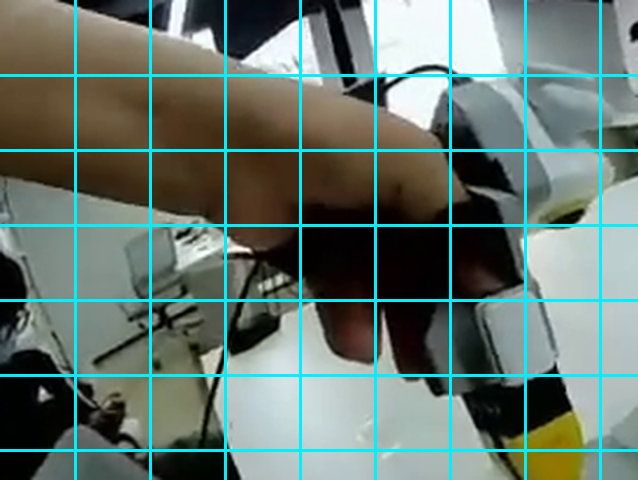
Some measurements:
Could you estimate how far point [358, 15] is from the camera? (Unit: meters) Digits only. 4.73
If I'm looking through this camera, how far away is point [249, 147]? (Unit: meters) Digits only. 0.18
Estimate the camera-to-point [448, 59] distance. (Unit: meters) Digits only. 4.94
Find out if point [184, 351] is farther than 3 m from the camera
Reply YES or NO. YES
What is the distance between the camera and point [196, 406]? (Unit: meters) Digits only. 2.62
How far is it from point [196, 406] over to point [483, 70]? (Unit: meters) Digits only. 4.40
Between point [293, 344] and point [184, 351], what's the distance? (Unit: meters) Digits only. 3.31
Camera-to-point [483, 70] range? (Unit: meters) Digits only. 5.01
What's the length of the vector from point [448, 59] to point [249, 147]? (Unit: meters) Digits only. 5.31
